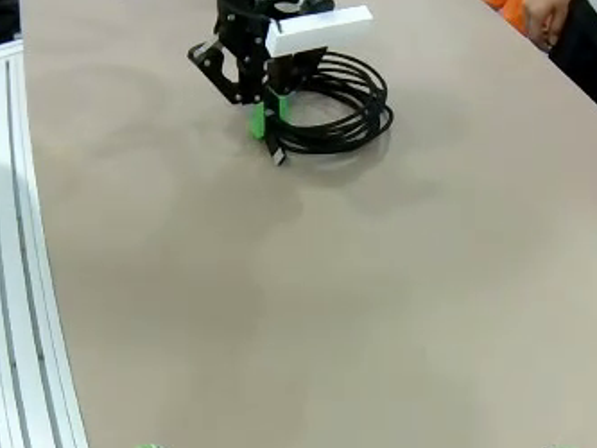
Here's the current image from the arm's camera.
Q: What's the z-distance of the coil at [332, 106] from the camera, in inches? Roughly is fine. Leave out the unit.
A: 25
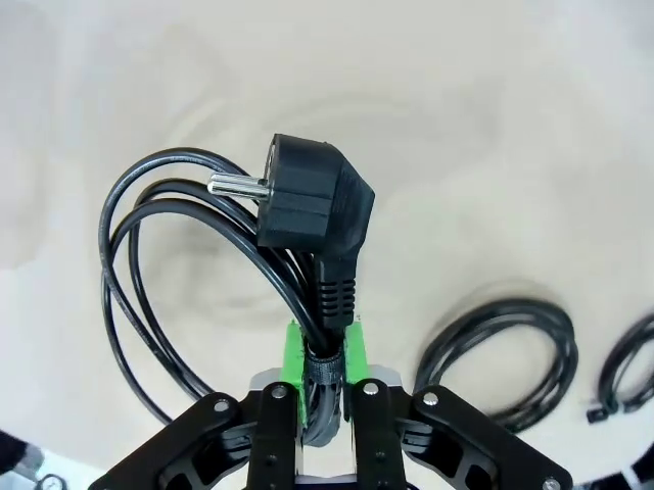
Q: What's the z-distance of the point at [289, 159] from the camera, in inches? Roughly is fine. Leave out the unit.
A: 4
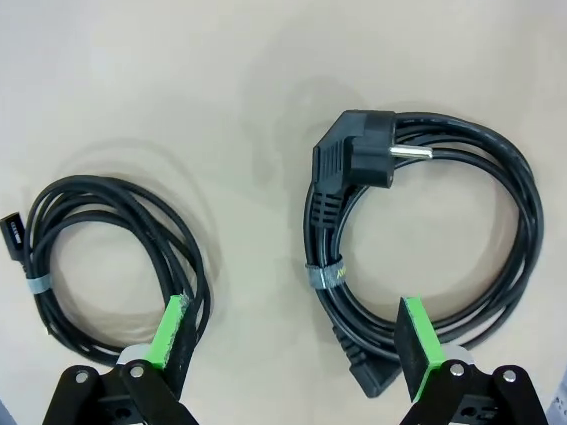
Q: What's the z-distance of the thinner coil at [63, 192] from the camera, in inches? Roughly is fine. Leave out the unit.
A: 8
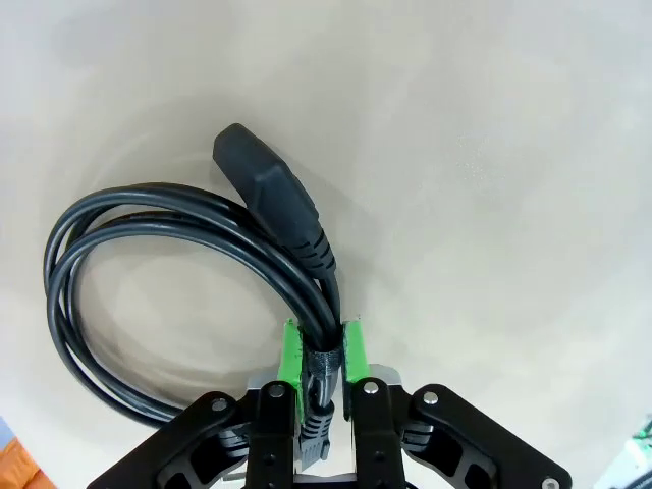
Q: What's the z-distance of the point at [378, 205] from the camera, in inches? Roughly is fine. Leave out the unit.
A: 6
